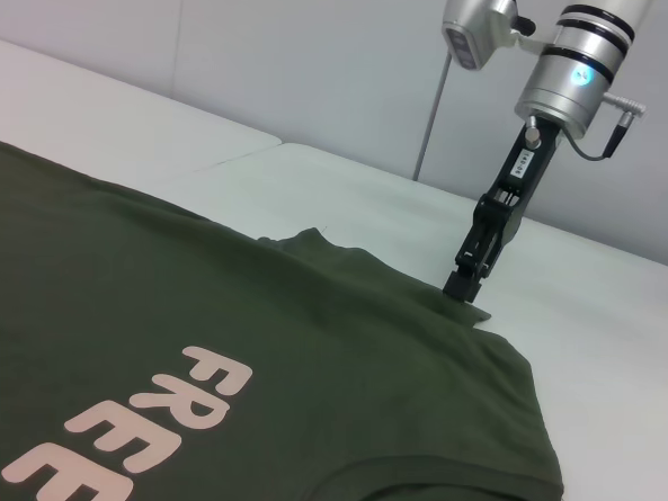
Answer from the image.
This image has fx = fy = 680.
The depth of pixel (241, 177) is 73.8 centimetres.
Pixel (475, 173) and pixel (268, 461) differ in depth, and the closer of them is pixel (268, 461).
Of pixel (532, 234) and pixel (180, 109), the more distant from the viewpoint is pixel (180, 109).
